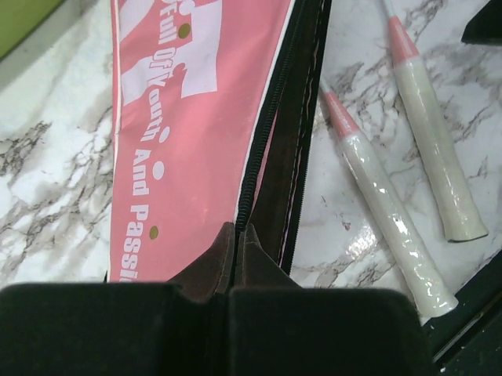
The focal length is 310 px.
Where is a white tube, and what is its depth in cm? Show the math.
Position in the image: (463, 223)
Edges: (401, 63), (469, 240)
Size in the image = √((469 − 401)² + (240 − 63)²) = 190 px
True size ≈ 16.0 cm
Distance from the camera = focal length × true size / size in the image = 310 × 16.0 / 190 = 26.1 cm
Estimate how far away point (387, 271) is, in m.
0.272
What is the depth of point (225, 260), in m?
0.097
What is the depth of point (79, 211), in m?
0.291
